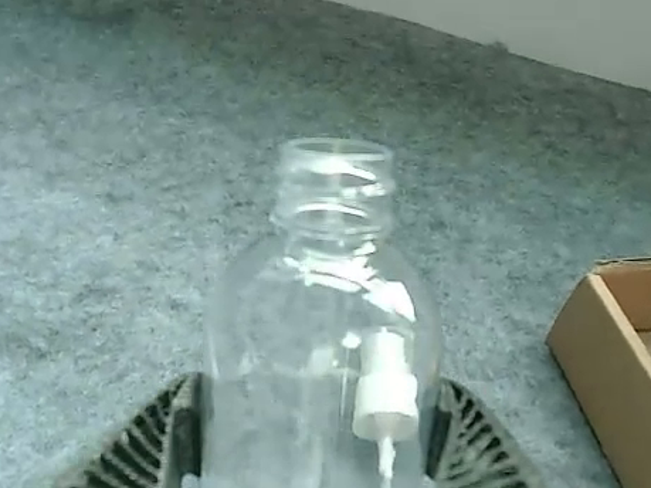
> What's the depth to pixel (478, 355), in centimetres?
24.9cm
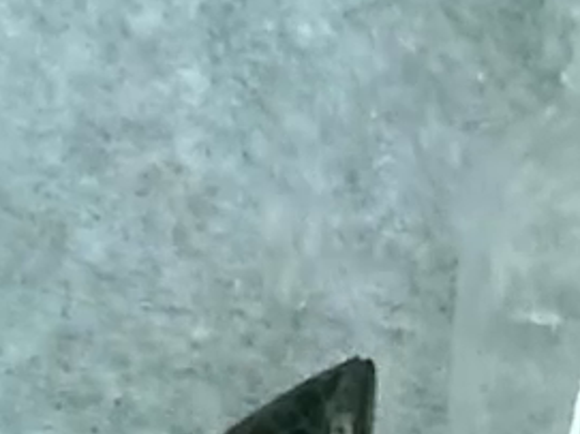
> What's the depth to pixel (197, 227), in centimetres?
14.5cm
